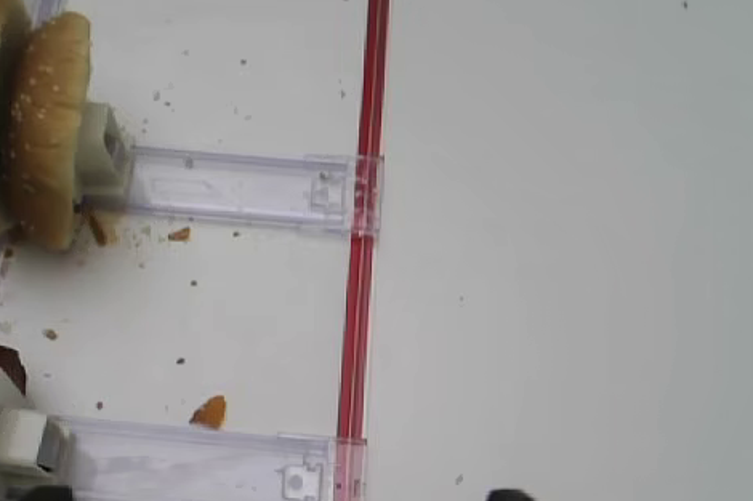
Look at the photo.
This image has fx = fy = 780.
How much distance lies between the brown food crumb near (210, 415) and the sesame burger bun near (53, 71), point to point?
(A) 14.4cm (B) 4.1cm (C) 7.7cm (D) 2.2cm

(A)

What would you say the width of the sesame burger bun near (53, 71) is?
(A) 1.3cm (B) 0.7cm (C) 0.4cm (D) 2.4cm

(D)

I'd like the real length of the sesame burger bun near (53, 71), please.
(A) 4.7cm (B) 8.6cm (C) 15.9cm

(B)

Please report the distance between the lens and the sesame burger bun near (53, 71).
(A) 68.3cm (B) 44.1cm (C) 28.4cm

(C)

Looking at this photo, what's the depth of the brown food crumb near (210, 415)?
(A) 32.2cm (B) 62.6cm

(A)

